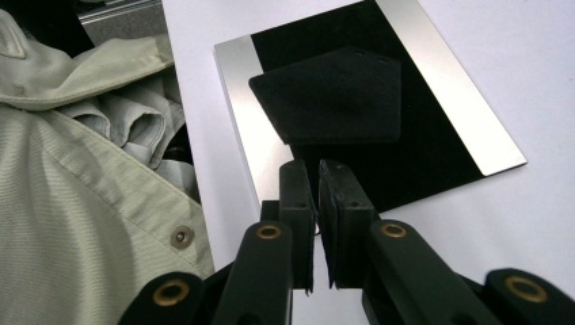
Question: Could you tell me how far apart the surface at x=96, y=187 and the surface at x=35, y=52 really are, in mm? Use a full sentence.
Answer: The segment joining the surface at x=96, y=187 and the surface at x=35, y=52 has a length of 129 mm.

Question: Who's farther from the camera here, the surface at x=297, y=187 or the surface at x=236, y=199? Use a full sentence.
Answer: Comparing the surface at x=236, y=199 and the surface at x=297, y=187, the more distant object is the surface at x=236, y=199.

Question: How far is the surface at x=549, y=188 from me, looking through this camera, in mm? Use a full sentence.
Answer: The estimated depth of the surface at x=549, y=188 from the camera is 172 mm.

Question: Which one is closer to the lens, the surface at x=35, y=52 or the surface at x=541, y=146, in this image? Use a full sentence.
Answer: Depth-wise, of the surface at x=35, y=52 and the surface at x=541, y=146, the nearer is the surface at x=541, y=146.

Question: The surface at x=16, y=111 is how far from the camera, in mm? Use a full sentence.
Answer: The camera depth at the surface at x=16, y=111 is 195 mm.

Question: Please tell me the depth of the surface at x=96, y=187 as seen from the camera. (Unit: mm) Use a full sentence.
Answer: Measured from the camera, the surface at x=96, y=187 is 218 mm away.

